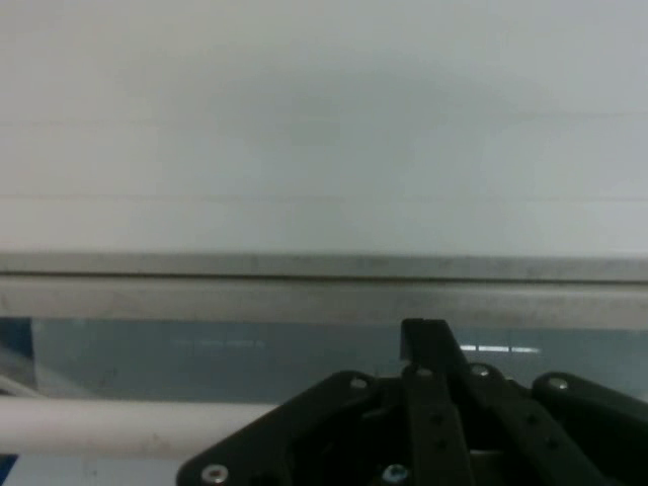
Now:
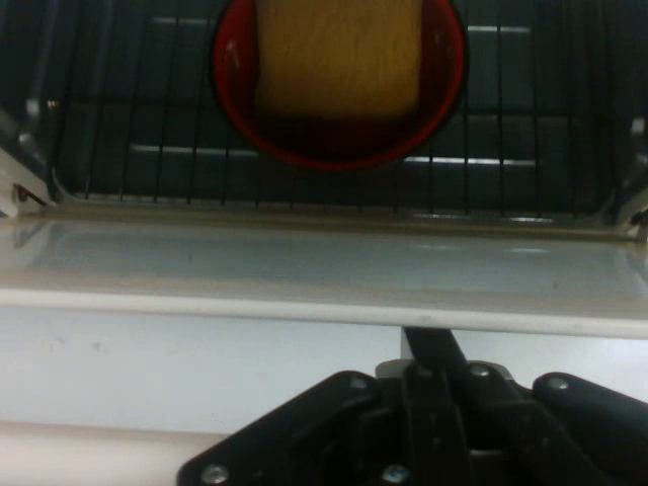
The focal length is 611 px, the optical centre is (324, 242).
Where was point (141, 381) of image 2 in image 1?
out of view
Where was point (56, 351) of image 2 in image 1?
out of view
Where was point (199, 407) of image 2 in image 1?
out of view
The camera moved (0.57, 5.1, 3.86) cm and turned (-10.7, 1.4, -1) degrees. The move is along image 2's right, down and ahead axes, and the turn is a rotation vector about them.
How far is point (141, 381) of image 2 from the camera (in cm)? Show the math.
Match in image 1: out of view, so can't triangulate
Estimated depth ≈ 41.9 cm
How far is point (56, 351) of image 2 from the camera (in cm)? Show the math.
Match in image 1: out of view, so can't triangulate
Estimated depth ≈ 42.8 cm
